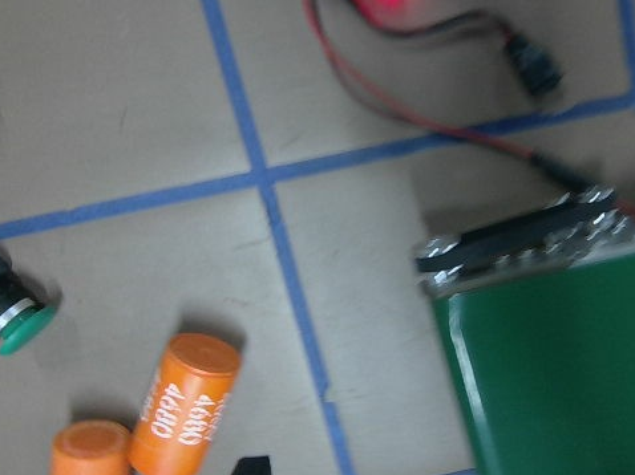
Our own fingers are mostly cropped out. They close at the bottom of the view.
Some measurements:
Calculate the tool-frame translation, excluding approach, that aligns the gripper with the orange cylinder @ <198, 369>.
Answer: 0.137 m to the left, 0.037 m down
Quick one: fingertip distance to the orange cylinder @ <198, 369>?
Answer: 0.243 m
